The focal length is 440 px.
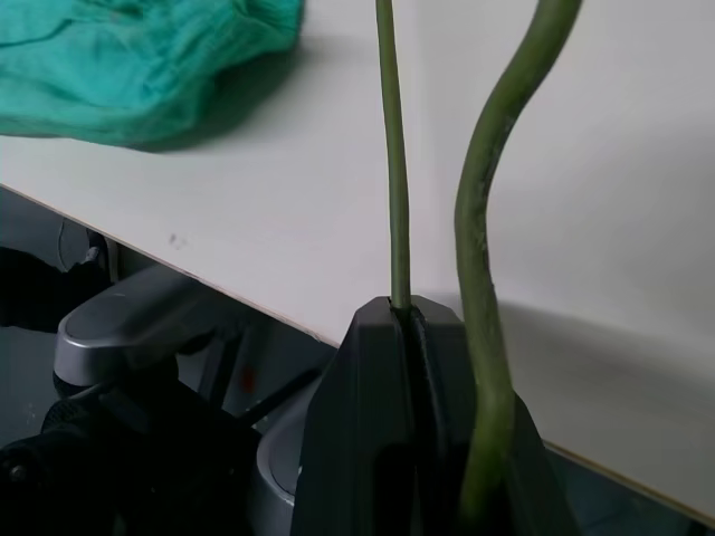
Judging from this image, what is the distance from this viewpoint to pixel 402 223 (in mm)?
96

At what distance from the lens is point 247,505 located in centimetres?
28.0

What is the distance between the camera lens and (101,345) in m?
0.349

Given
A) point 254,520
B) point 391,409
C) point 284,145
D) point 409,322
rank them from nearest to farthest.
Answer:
1. point 391,409
2. point 409,322
3. point 284,145
4. point 254,520

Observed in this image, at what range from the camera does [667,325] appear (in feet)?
0.315

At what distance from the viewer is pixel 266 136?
0.151 meters

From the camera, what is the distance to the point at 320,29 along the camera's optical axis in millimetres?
142

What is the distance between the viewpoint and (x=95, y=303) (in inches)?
15.17

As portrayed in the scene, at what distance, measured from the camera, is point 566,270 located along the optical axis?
4.16 inches

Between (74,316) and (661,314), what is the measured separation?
41.2 cm

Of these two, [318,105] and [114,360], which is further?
[114,360]

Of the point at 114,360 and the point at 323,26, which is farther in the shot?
the point at 114,360

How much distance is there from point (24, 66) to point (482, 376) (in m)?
0.258

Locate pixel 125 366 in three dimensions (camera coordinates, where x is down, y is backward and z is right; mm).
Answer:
(82, -360, -188)

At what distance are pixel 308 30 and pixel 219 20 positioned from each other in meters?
0.029

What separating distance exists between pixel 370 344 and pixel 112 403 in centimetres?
29.1

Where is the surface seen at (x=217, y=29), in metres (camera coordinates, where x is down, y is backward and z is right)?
(-0.078, -0.142, -0.044)

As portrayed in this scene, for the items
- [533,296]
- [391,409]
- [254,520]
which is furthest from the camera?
[254,520]

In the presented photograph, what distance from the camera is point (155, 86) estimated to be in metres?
0.153

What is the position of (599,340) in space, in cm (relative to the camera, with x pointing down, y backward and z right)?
(1.7, -10.2, 5.8)

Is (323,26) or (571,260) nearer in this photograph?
(571,260)
